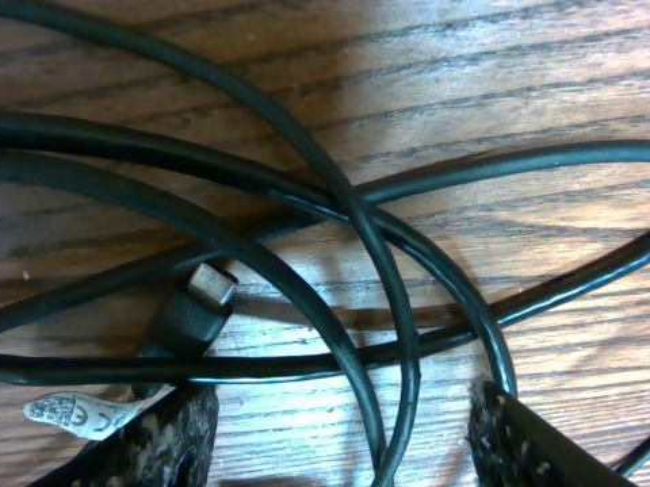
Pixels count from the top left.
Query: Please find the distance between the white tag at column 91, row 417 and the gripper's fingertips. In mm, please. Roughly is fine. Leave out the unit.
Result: 51
